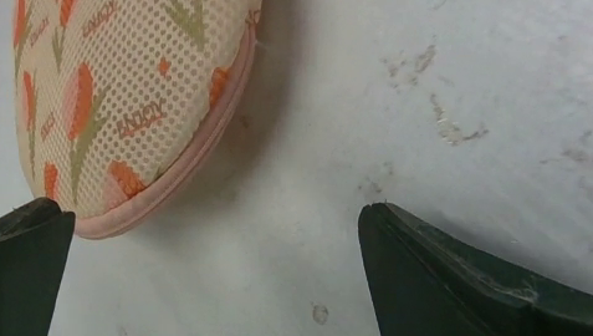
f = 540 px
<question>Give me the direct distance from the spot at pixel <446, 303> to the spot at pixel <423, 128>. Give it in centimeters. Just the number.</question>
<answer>7.8</answer>
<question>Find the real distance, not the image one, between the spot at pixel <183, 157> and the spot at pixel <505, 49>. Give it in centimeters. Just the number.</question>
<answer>10.2</answer>
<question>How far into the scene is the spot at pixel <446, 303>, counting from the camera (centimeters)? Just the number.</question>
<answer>9.8</answer>
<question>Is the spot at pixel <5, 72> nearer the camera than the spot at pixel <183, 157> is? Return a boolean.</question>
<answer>false</answer>
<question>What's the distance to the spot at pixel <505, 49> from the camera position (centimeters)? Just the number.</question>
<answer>15.3</answer>
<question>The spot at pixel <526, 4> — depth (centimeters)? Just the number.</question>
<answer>14.9</answer>
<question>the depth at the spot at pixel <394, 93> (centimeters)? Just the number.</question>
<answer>17.3</answer>
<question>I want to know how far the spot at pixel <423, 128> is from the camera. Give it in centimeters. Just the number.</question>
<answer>16.7</answer>
